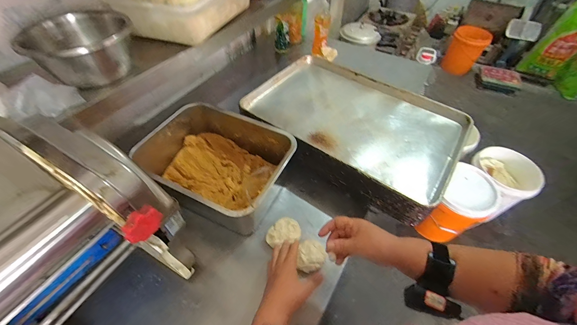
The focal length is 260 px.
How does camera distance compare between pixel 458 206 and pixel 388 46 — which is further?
pixel 388 46

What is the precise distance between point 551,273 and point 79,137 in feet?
2.078

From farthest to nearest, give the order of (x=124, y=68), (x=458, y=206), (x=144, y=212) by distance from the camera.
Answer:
(x=458, y=206) → (x=124, y=68) → (x=144, y=212)

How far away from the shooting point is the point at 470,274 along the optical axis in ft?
1.198

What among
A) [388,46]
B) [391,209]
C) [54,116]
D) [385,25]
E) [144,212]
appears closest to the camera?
[144,212]

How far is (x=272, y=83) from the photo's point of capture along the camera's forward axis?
877mm

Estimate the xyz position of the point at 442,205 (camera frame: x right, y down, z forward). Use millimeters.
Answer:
(754, 208, 1246)

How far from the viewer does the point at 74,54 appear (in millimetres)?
469

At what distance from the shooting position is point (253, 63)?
125.9 cm

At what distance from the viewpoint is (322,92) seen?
2.856ft

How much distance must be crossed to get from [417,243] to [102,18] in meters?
0.732

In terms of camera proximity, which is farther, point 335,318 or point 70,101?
point 335,318

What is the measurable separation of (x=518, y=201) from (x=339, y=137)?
126.1 centimetres

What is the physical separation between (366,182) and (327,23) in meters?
0.780

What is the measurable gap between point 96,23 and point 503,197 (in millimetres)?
1764

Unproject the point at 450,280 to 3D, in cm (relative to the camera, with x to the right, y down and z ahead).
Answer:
(23.9, 17.5, 37.8)

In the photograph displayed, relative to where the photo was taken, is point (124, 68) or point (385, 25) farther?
point (385, 25)

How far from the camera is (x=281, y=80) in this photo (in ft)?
2.951

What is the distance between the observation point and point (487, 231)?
1.547 m

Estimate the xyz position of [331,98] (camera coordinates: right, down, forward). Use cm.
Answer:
(14.4, -21.1, 84.7)

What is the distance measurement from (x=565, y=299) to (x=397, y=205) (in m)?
0.334

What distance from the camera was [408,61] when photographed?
1153 mm

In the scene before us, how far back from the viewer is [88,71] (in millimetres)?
493
